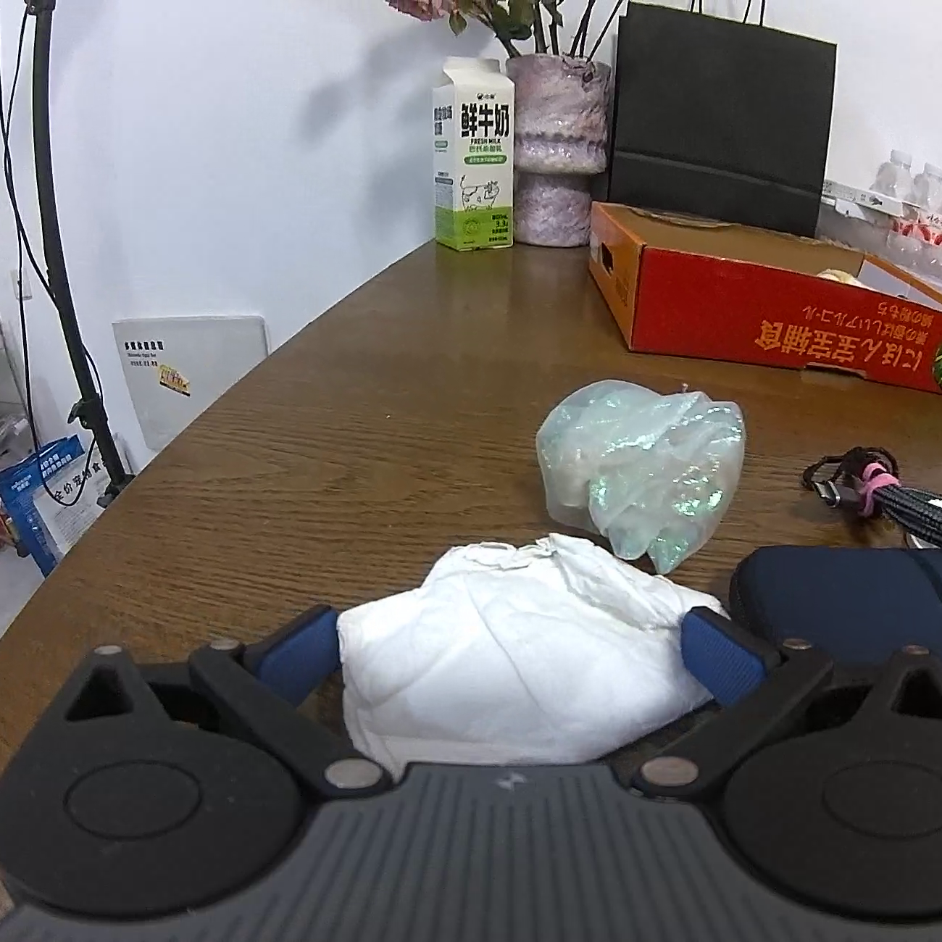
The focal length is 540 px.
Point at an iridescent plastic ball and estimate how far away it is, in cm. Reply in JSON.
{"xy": [643, 472], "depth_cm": 15.6}
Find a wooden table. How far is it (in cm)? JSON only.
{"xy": [343, 435], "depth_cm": 25.1}
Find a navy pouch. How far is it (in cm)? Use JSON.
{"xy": [893, 617], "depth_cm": 12.7}
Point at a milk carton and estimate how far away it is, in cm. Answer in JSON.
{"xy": [474, 156], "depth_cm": 51.4}
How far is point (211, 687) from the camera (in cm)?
7.5
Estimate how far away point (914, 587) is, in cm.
13.6
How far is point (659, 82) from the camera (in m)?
0.471
